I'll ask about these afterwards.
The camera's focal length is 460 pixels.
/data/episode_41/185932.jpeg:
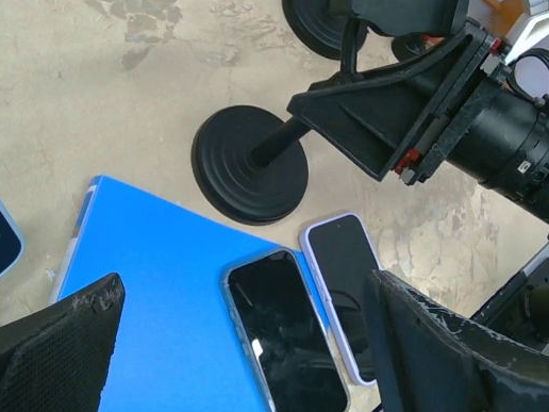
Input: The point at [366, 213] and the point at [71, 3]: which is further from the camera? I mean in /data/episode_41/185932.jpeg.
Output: the point at [366, 213]
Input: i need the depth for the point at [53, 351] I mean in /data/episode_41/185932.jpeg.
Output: 0.100 meters
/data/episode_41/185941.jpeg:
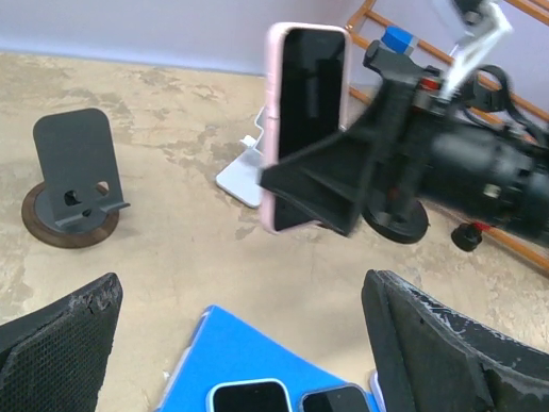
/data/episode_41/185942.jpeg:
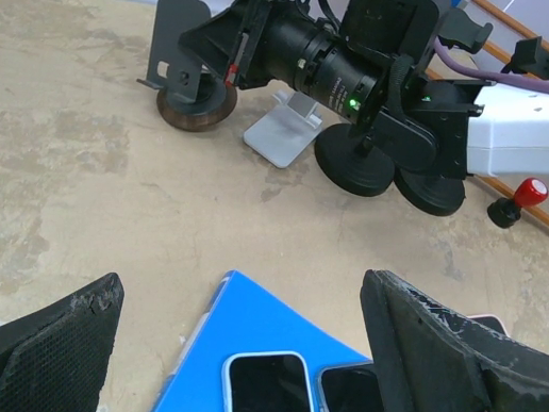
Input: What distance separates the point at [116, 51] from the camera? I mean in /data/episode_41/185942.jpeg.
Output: 0.558 meters
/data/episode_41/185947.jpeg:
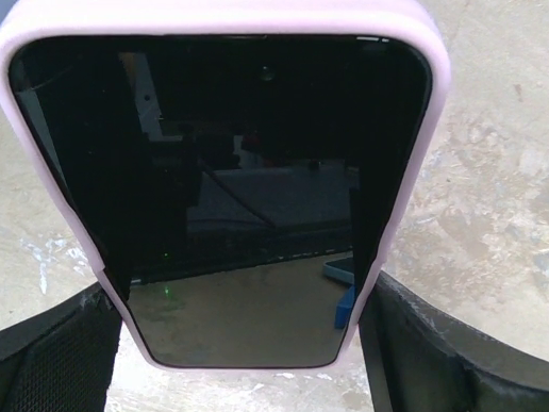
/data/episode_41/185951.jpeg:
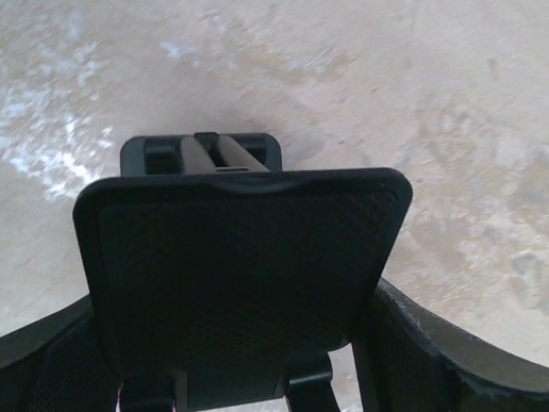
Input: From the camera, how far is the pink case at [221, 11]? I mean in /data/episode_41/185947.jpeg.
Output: 0.066 meters
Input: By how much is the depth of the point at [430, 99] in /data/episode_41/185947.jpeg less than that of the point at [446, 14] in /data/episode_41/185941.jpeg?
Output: 0.183 meters
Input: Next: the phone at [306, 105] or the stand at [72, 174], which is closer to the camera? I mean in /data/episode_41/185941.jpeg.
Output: the phone
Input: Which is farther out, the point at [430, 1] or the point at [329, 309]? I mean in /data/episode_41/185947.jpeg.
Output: the point at [430, 1]
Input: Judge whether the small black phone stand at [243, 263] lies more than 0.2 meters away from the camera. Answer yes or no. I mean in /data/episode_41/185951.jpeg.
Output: no
